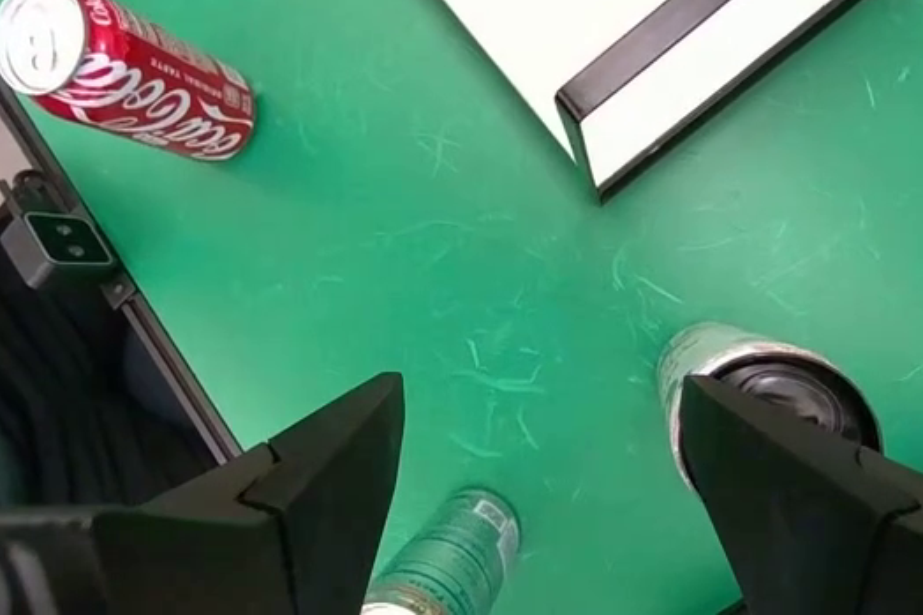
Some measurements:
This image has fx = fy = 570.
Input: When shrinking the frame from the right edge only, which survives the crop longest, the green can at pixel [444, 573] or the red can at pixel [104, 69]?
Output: the red can
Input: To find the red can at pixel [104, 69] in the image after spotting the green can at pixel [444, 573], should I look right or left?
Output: left
